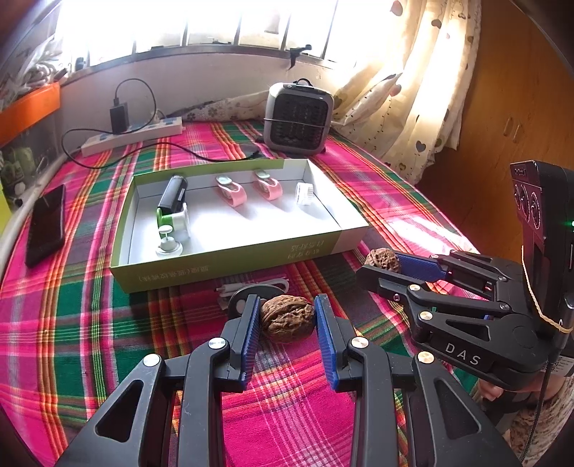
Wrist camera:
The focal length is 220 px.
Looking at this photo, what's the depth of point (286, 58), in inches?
18.5 in.
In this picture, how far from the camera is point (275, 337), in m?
0.102 m.
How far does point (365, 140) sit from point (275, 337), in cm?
83.5 cm.
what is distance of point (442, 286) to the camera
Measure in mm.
222 mm.
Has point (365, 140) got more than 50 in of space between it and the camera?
No.
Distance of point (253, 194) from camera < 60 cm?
Yes.
